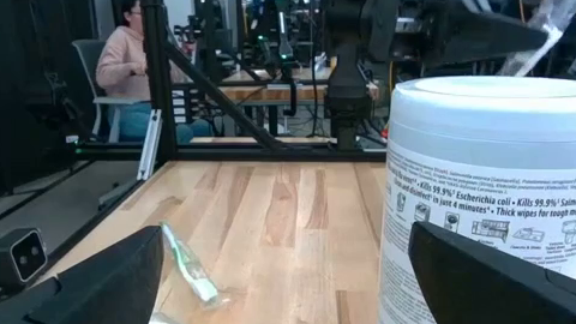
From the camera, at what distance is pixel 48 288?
0.216ft

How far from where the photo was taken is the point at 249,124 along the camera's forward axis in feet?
2.578

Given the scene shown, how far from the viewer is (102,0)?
3507 mm

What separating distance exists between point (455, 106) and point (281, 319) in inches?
10.35

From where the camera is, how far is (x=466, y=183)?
157 mm

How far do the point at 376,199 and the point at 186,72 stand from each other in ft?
1.418

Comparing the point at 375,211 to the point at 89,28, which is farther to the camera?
the point at 89,28

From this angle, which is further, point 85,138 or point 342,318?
point 85,138

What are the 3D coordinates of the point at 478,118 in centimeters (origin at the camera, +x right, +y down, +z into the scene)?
(7.0, -1.6, 15.1)

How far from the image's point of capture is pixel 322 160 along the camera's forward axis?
0.784 m

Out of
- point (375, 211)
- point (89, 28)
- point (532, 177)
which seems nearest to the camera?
point (532, 177)

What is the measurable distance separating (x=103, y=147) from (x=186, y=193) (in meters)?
0.328

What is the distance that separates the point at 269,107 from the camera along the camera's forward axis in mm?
1791

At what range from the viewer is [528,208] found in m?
0.152

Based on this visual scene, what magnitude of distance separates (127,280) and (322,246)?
40.6 centimetres

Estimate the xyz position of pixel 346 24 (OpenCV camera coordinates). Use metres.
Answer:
(0.059, -0.142, 0.416)

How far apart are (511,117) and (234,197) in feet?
1.641

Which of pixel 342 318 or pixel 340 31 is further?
pixel 340 31

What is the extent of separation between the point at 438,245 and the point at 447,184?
0.065 metres

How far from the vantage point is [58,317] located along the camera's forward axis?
2.28 inches

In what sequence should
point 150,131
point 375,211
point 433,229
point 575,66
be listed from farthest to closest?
1. point 575,66
2. point 150,131
3. point 375,211
4. point 433,229

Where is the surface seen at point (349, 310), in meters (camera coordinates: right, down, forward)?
(0.057, 0.138, 0.361)

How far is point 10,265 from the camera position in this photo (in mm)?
362
